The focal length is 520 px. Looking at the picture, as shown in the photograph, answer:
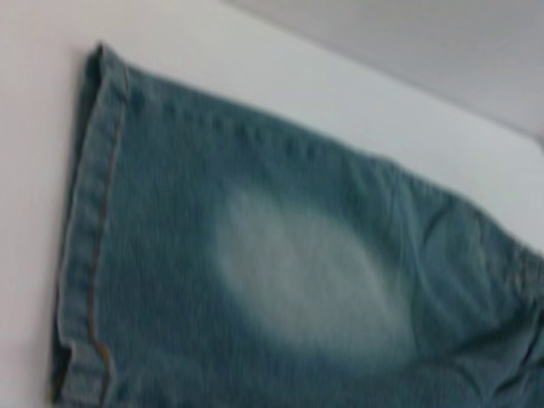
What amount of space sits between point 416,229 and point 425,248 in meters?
0.017

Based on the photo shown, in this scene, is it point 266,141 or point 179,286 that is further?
point 266,141

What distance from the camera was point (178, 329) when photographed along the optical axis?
0.810 ft

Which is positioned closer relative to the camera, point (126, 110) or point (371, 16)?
point (126, 110)

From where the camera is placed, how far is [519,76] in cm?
60.9

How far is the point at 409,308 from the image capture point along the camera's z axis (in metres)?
0.385

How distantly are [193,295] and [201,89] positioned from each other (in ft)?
0.463

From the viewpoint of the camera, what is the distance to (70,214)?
0.237 m

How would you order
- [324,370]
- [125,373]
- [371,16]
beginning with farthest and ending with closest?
[371,16]
[324,370]
[125,373]

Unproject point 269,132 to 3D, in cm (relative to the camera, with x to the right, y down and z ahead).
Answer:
(0.3, -5.3, 36.4)

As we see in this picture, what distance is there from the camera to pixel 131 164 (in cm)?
27.1

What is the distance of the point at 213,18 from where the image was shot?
0.387 metres

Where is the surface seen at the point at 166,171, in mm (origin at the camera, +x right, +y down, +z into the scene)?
(-55, -20, 286)

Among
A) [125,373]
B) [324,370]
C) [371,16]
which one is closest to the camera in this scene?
[125,373]

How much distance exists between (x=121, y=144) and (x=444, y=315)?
0.281 metres

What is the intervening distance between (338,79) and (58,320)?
1.132 feet

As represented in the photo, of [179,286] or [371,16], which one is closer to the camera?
[179,286]

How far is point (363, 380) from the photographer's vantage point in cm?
31.6

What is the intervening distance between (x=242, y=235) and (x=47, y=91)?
128 mm

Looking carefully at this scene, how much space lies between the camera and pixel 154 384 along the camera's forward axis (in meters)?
0.225

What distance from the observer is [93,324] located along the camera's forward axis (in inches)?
8.68

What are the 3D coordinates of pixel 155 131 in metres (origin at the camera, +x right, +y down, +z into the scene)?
(-0.063, -0.043, 0.294)

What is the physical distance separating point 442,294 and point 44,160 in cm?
31.7
